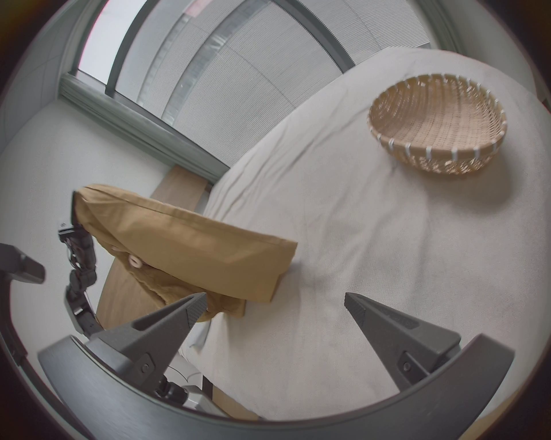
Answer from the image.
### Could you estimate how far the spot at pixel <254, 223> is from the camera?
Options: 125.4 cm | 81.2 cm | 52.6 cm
52.6 cm

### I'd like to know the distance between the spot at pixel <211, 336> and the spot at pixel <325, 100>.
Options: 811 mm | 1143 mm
1143 mm

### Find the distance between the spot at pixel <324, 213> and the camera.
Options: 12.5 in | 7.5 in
12.5 in

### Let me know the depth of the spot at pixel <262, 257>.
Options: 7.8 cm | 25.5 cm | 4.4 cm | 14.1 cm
25.5 cm

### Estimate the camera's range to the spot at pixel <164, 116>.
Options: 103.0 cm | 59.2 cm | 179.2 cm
103.0 cm

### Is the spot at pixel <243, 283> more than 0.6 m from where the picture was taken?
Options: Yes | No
No

